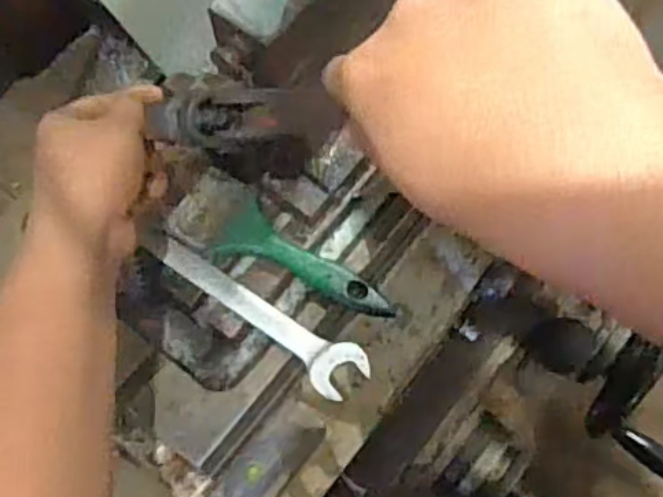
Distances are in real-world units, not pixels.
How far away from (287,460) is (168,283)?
16.7 centimetres

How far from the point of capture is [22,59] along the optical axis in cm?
83.6

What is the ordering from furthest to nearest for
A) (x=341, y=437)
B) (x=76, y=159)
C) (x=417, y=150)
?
(x=341, y=437) > (x=76, y=159) > (x=417, y=150)

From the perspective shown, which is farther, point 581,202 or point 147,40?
point 147,40

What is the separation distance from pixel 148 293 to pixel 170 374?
0.220ft

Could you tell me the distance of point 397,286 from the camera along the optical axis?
667 mm

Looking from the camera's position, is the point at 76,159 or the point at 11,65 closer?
the point at 76,159

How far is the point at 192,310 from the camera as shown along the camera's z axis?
1.971ft

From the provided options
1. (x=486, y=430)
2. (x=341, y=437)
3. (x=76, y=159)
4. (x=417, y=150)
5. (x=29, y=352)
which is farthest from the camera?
(x=486, y=430)

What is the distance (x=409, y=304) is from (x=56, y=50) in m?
0.49

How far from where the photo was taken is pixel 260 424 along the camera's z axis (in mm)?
625

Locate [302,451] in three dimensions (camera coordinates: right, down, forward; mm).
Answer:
(-23, 158, 626)

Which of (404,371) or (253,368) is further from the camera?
(404,371)

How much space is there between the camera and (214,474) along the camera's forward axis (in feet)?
2.00

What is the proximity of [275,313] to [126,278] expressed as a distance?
0.381ft

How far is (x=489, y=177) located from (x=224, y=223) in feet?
1.27

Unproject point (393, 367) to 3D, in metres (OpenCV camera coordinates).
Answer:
(0.051, 0.098, 0.664)

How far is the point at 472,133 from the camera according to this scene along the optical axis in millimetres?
233

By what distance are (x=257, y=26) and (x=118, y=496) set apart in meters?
0.66

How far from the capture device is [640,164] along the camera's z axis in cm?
21.1

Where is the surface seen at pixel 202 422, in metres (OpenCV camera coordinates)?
(-0.089, 0.120, 0.552)

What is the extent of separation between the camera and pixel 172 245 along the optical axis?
59.6 centimetres

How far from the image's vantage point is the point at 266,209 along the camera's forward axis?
611mm
